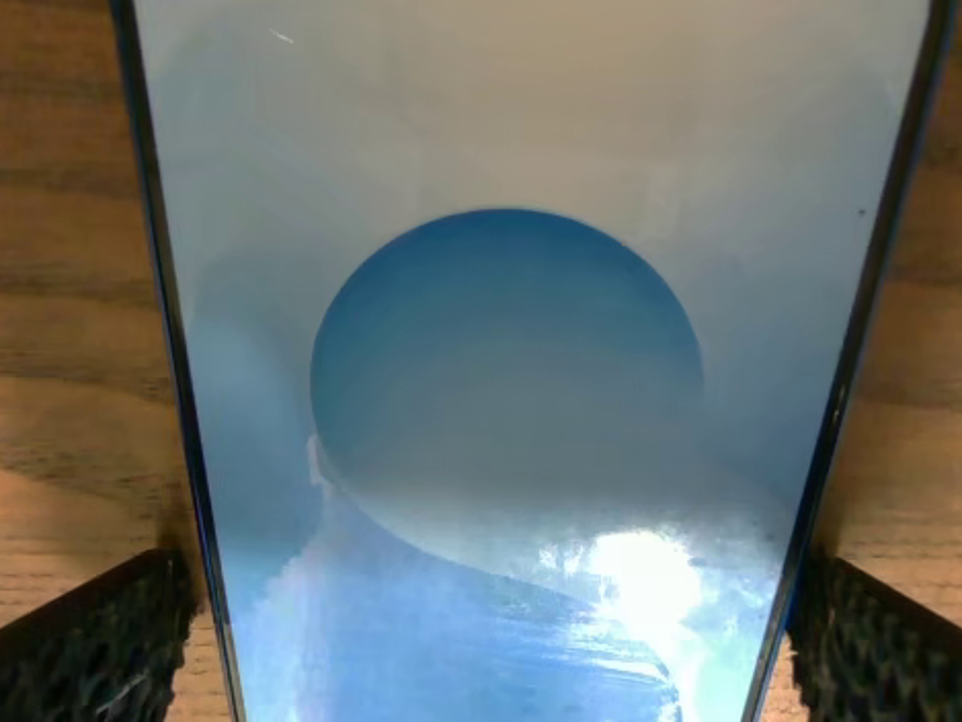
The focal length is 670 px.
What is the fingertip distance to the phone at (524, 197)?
2.3 inches

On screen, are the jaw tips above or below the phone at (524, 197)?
below

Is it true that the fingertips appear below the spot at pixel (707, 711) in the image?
no

